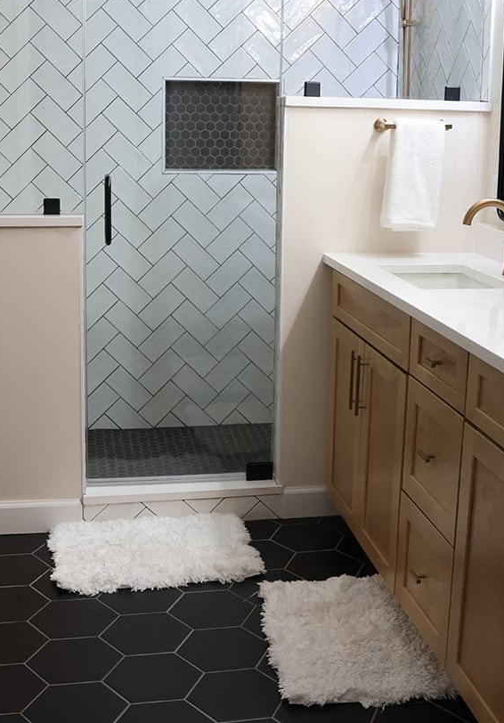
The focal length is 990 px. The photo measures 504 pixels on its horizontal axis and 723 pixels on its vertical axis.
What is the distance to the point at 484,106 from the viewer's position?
3.17 metres

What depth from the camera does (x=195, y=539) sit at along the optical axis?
10.3 feet

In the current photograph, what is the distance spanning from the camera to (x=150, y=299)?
3.21 m

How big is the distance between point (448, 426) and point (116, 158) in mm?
1478

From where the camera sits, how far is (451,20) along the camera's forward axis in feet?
10.6

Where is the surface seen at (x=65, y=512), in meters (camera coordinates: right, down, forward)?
(-0.61, 0.49, 3.28)

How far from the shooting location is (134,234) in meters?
3.16

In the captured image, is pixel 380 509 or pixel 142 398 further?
pixel 142 398

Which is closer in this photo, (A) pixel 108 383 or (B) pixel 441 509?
(B) pixel 441 509

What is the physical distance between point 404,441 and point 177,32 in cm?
148

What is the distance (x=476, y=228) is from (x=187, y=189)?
3.17ft

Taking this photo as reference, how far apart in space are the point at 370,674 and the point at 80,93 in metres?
1.89

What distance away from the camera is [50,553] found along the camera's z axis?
3.10 metres

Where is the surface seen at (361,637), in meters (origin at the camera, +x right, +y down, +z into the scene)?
(0.28, 0.70, 2.54)

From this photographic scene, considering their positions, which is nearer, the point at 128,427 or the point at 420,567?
the point at 420,567

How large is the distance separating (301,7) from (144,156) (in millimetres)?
699

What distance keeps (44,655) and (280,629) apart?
0.60 meters

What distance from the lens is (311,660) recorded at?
96.4 inches

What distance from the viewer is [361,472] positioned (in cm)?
292

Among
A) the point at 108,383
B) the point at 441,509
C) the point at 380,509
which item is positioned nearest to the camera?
the point at 441,509

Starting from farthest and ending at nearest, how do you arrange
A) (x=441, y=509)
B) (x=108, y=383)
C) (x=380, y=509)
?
(x=108, y=383) > (x=380, y=509) > (x=441, y=509)

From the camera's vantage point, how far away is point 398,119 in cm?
311

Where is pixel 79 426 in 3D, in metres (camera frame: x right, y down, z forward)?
(-0.56, 0.21, 3.25)
